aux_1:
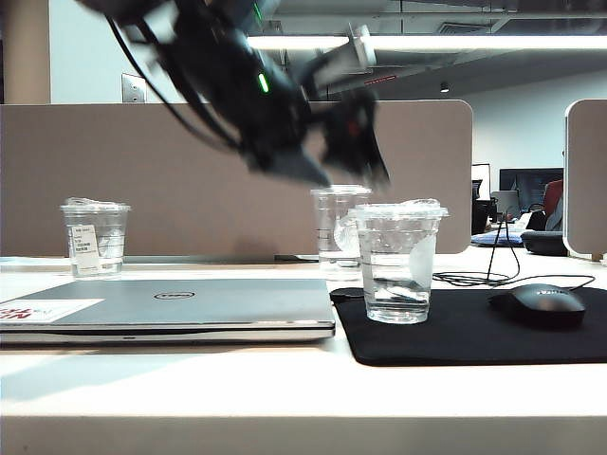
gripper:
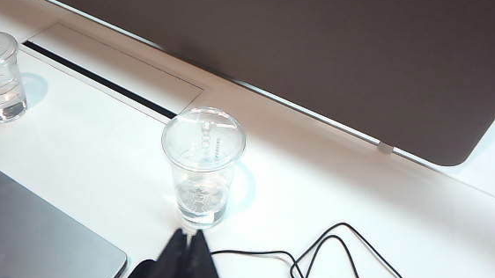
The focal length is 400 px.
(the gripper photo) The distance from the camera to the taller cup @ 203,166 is 428 mm.
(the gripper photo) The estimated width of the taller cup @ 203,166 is 79 mm.
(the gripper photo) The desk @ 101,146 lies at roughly 626 mm from the camera.
